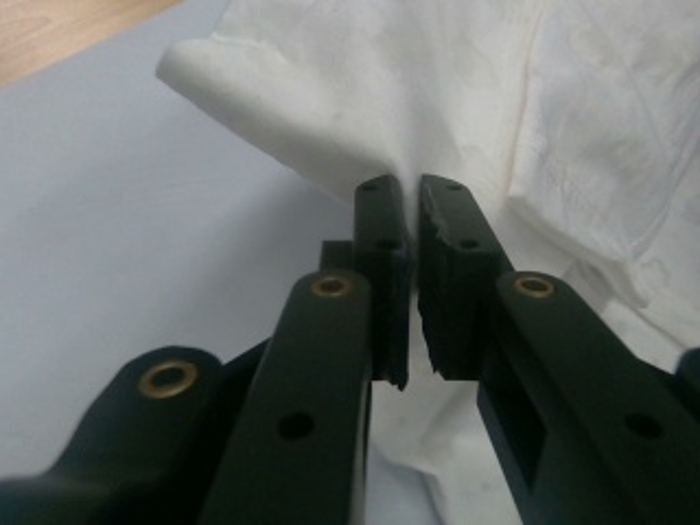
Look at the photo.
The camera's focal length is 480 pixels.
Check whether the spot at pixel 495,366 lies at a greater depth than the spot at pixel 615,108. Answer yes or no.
No.
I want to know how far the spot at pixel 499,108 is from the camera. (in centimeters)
13.6 centimetres.
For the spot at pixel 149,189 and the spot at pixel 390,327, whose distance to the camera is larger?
The spot at pixel 149,189.
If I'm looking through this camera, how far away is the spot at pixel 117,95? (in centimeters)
23.3 centimetres.
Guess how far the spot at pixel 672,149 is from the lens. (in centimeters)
15.4 centimetres.
